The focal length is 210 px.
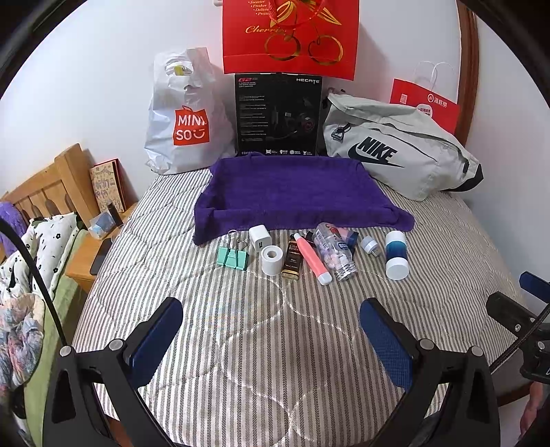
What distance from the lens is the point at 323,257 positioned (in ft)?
0.949

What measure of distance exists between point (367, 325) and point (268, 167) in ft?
1.424

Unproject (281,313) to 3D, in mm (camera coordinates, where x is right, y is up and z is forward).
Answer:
(11, -91, 245)

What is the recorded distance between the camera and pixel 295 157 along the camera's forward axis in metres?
0.468

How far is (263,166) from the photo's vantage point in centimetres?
47.1

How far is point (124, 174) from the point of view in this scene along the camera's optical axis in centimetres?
64.9

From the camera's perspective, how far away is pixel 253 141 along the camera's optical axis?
51.1 centimetres

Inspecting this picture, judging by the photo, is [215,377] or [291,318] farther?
[291,318]

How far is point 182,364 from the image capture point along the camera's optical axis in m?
0.196

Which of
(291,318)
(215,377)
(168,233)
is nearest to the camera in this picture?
(215,377)

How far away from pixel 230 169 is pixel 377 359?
0.455 meters

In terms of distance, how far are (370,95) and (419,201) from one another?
1.123 feet

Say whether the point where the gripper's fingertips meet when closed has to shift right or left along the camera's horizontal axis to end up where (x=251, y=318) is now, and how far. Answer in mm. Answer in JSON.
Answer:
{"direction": "left", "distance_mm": 24}

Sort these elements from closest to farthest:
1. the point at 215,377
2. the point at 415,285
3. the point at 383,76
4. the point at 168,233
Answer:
the point at 215,377 < the point at 415,285 < the point at 168,233 < the point at 383,76

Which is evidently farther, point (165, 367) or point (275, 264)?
point (275, 264)

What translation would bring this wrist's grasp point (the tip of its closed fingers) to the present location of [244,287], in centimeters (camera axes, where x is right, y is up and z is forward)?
(-3.6, -3.0, 14.2)

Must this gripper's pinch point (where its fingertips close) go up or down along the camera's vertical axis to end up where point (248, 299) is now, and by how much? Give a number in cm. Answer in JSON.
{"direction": "down", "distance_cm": 4.2}

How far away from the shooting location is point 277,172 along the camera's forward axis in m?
0.471

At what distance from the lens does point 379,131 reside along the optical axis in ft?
1.351

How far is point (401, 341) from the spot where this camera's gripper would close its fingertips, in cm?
8.3

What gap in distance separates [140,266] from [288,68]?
1.676 ft

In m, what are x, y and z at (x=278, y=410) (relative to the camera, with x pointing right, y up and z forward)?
(0.006, -0.175, 0.164)

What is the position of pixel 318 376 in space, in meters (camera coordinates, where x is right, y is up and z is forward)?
(0.050, -0.148, 0.189)

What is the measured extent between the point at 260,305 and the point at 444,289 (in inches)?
11.59

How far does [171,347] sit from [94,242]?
2.078ft

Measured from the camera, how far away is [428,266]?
0.287 m

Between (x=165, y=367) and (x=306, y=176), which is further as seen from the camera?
(x=306, y=176)
